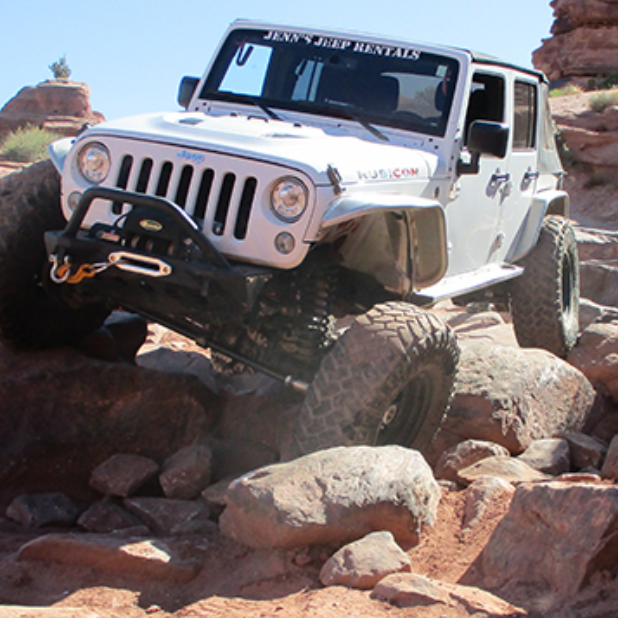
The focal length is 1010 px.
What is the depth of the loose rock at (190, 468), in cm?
507.8
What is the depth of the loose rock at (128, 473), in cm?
513.9
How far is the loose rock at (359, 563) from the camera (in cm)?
383.6
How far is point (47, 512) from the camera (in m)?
4.852
